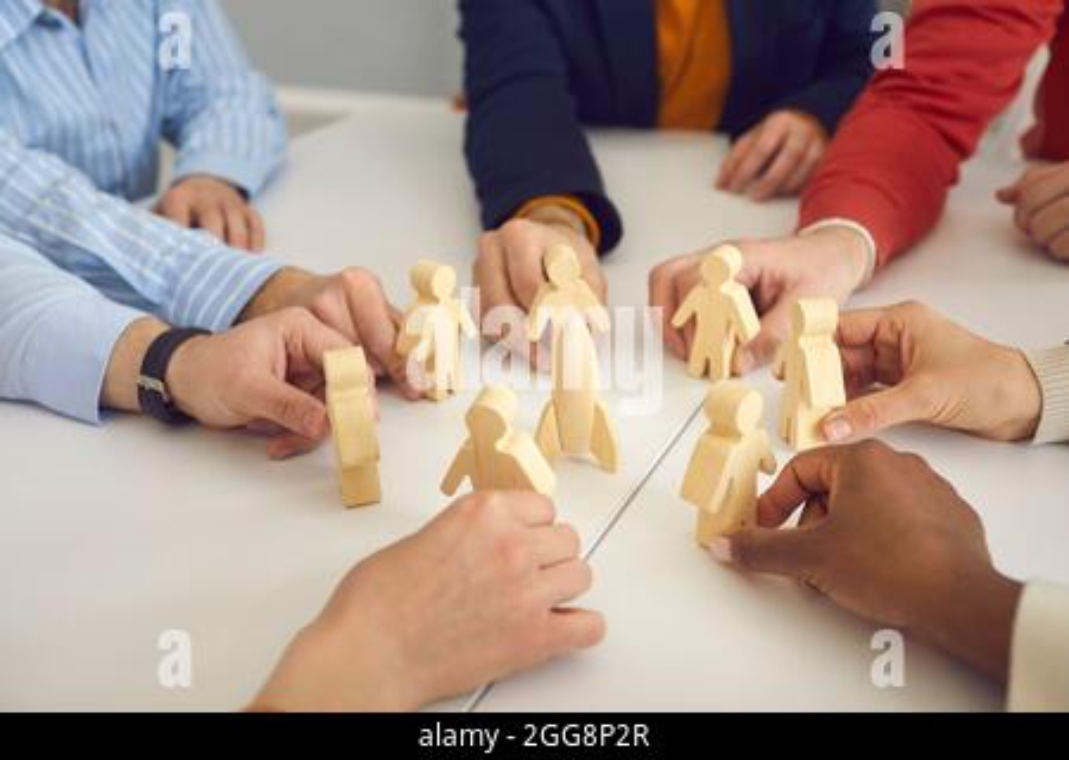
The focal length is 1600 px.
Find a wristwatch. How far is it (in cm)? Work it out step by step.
Location: (157, 376)
Edges: (155, 419), (174, 328)
Apparent size = √((174 - 155)² + (419 - 328)²) = 93 px
Physical size ≈ 5.4 cm
Distance = focal length · physical size / apparent size = 1600 · 5.4 / 93 = 92.9 cm
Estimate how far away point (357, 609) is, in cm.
73.9
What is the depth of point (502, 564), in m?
0.762
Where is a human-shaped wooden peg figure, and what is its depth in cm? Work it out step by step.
Location: (728, 461)
Edges: (709, 545), (739, 383)
Apparent size = √((739 - 709)² + (545 - 383)²) = 165 px
Physical size ≈ 8.4 cm
Distance = focal length · physical size / apparent size = 1600 · 8.4 / 165 = 81.5 cm
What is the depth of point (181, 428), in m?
0.939
